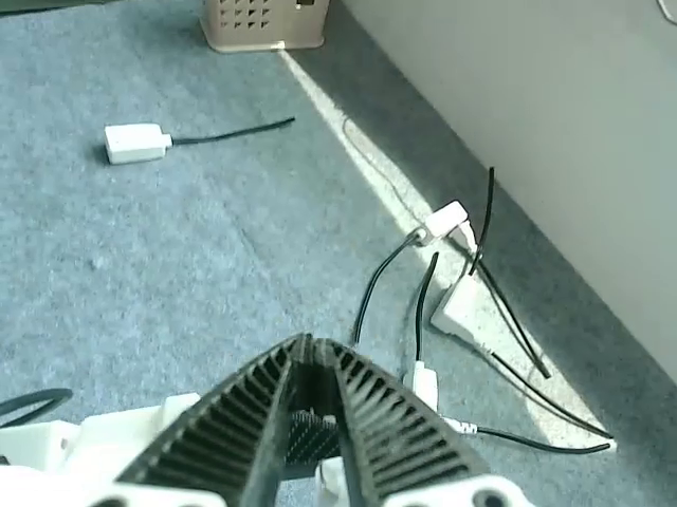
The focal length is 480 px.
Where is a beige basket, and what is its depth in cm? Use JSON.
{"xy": [263, 22], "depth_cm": 53.5}
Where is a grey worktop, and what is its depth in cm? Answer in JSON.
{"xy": [160, 264], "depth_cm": 39.6}
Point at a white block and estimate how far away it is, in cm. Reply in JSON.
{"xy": [457, 306], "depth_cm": 41.1}
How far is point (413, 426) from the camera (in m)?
0.092
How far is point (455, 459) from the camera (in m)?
0.084
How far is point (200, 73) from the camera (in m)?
0.520
